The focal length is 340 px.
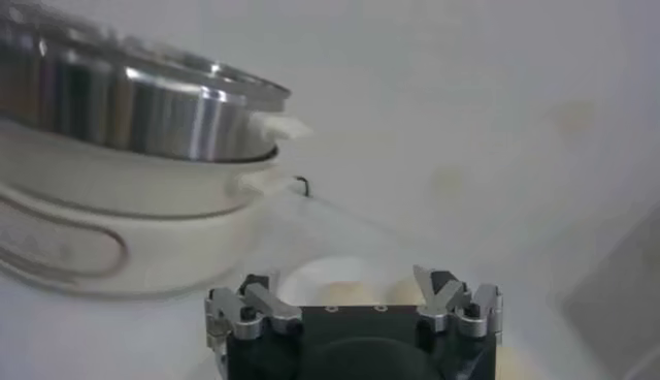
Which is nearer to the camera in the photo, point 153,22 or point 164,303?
point 164,303

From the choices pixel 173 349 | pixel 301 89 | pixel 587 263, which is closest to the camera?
pixel 173 349

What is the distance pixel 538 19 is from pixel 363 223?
0.468 m

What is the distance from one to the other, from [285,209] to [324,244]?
91 mm

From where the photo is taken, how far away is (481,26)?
589mm

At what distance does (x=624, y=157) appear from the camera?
0.535 m

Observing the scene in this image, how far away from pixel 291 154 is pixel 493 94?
407 millimetres

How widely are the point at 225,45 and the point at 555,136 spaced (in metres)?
0.688

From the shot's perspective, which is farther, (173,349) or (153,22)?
(153,22)

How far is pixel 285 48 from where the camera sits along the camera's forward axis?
2.349 feet

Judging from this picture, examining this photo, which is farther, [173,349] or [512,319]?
[512,319]

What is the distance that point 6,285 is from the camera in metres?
0.246

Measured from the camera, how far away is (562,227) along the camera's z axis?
577 millimetres

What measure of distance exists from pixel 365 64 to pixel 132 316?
574 mm

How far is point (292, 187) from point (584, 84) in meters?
0.530

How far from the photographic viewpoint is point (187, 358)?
0.273 metres

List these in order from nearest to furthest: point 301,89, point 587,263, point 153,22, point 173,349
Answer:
point 173,349 → point 587,263 → point 301,89 → point 153,22

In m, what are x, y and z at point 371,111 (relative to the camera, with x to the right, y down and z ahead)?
(0.077, -0.168, 0.670)

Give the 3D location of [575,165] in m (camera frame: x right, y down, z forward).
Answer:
(0.404, -0.051, 0.559)

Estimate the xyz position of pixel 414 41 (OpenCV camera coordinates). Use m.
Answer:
(0.152, -0.288, 0.632)

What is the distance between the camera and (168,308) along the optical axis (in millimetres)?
307

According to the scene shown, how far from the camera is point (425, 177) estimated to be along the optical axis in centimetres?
64.6

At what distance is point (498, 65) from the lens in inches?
23.05
